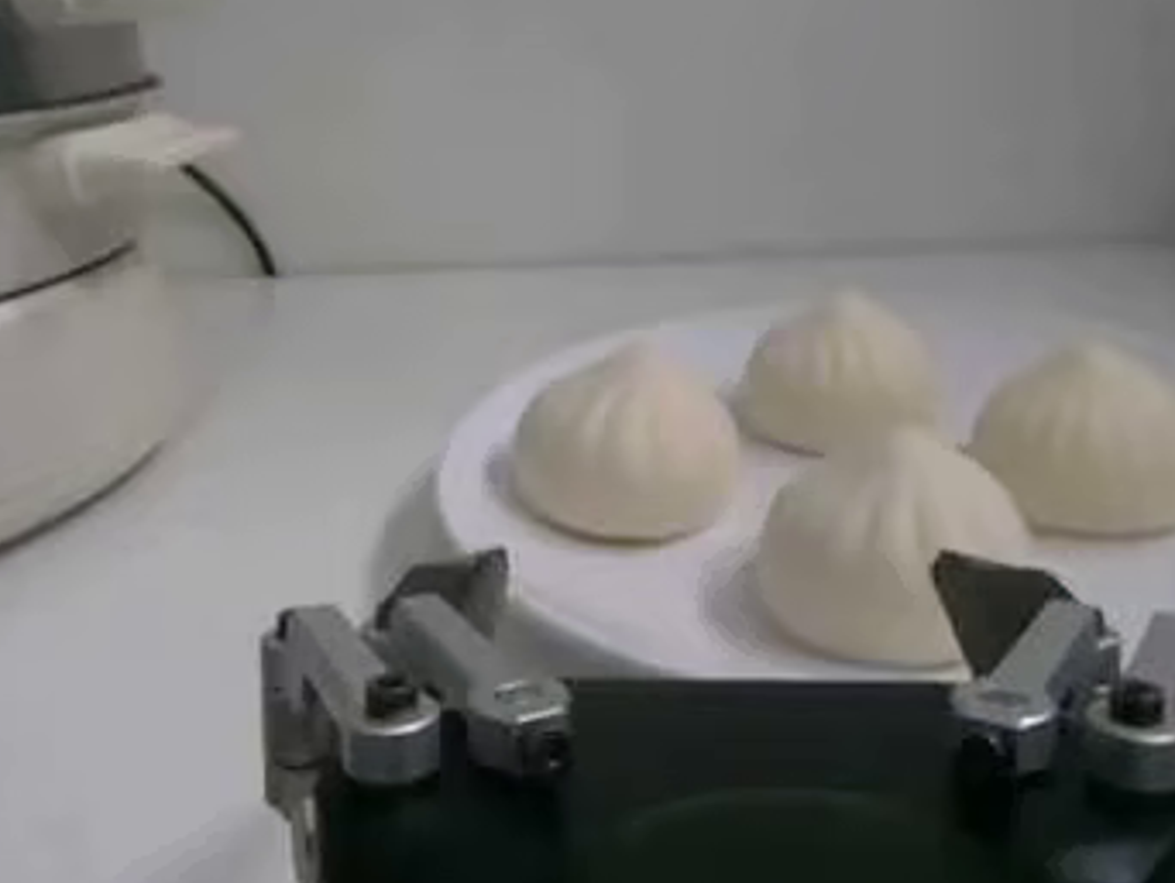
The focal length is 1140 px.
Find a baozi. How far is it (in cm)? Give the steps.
Position in the image: (630, 444)
Opposite edges: (524, 510), (725, 405)
Size in the image = √((725 - 524)² + (510 - 405)²) = 227 px
Physical size ≈ 7.5 cm
Depth = focal length × physical size / size in the image = 1140 × 7.5 / 227 = 37.7 cm
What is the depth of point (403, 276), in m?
0.71
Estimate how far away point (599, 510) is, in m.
0.36
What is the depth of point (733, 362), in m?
0.51
